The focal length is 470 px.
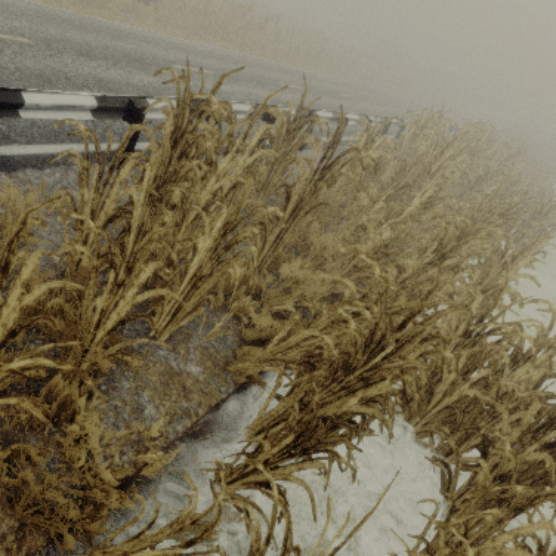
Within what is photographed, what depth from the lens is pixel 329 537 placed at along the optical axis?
3.89 metres

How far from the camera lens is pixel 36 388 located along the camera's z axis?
311 cm

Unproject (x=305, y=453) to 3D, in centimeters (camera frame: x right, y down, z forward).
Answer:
(15, 109, 296)

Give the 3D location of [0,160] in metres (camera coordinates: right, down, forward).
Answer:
(-3.09, -1.30, 4.98)

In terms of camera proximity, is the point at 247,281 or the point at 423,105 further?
the point at 423,105

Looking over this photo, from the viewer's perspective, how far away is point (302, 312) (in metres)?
5.77

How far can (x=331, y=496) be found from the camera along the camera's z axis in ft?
13.9

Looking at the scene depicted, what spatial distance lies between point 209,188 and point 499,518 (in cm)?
335

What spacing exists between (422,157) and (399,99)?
26842 mm

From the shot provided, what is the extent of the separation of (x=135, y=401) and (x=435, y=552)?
244cm

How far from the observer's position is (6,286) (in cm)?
372

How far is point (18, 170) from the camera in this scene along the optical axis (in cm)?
511

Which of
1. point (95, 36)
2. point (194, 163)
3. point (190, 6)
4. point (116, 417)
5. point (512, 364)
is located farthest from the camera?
point (190, 6)

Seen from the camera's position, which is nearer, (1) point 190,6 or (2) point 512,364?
(2) point 512,364

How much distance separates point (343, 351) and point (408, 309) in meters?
0.71

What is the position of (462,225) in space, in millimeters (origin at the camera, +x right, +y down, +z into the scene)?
(2757, -797, 7535)

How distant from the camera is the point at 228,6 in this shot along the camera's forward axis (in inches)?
943

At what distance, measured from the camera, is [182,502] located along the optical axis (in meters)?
3.38

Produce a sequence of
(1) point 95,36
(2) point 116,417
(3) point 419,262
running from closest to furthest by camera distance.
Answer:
(2) point 116,417 → (3) point 419,262 → (1) point 95,36

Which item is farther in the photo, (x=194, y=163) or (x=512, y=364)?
(x=512, y=364)
